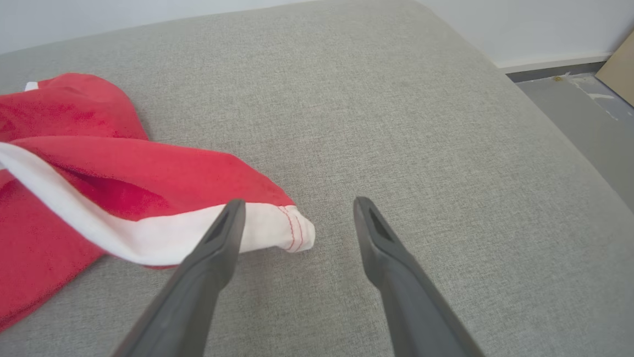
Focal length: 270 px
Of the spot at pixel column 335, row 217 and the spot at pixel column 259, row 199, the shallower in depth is the spot at pixel column 259, row 199.
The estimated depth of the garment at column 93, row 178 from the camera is 0.145 metres.
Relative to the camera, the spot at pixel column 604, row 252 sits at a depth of 0.182 metres.
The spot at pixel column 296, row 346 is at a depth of 0.147 metres.
